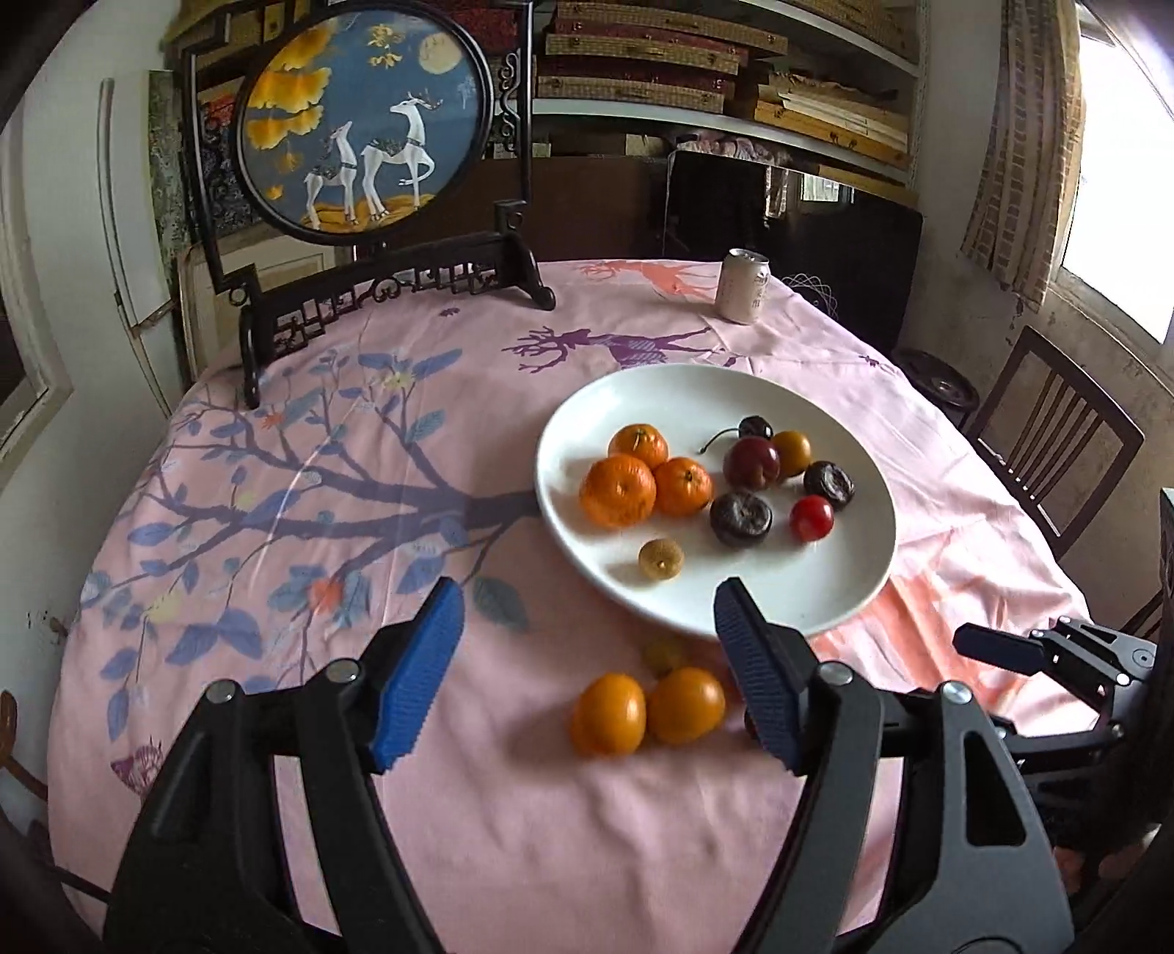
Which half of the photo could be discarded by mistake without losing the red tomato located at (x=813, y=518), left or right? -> Left
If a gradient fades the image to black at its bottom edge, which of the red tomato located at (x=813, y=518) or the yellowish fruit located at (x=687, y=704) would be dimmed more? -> The yellowish fruit
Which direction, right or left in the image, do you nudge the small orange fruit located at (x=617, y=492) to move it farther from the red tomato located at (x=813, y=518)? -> Left
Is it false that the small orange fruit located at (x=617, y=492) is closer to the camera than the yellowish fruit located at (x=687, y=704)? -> Yes
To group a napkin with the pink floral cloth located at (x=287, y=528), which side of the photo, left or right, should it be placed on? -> Left
